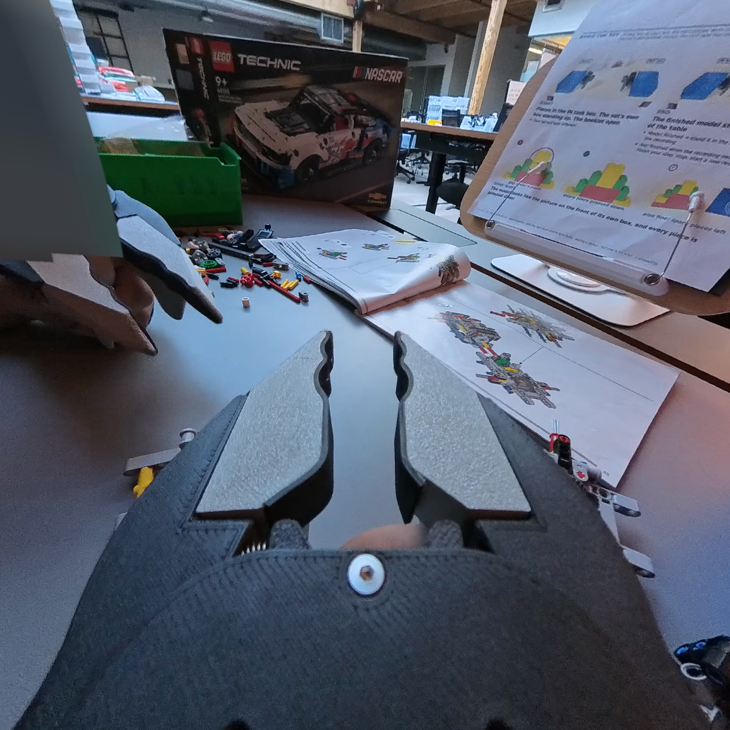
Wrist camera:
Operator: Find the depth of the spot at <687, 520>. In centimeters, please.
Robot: 19.1 centimeters.
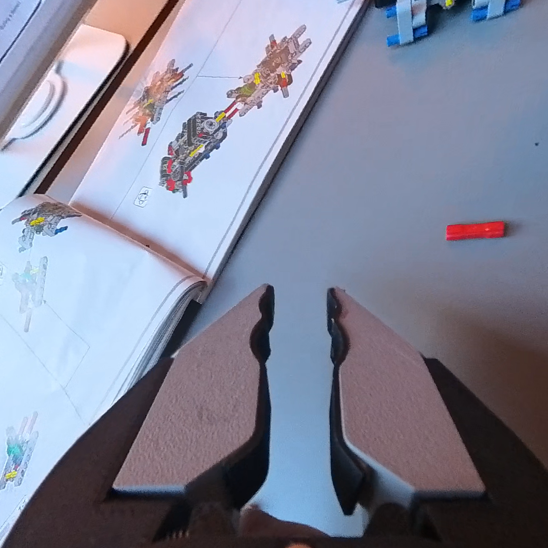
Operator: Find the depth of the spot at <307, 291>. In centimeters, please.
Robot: 19.6 centimeters.
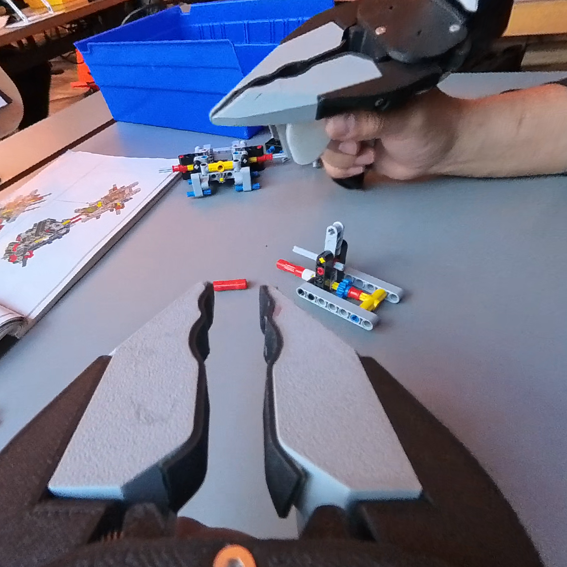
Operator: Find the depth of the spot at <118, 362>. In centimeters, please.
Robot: 8.5 centimeters.
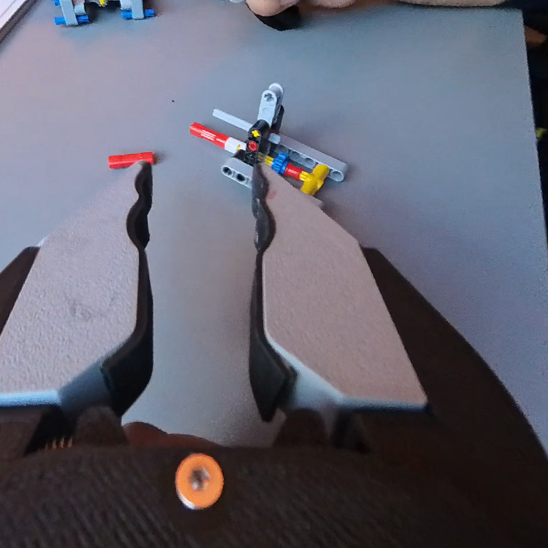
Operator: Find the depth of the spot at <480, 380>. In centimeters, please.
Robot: 7.7 centimeters.
